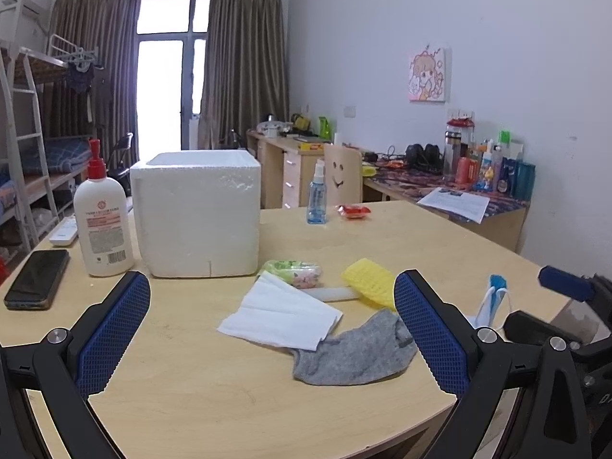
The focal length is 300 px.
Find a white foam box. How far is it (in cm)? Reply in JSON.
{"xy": [195, 201], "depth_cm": 37.2}
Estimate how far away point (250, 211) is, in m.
0.391
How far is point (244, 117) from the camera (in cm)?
370.7
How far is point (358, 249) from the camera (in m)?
0.509
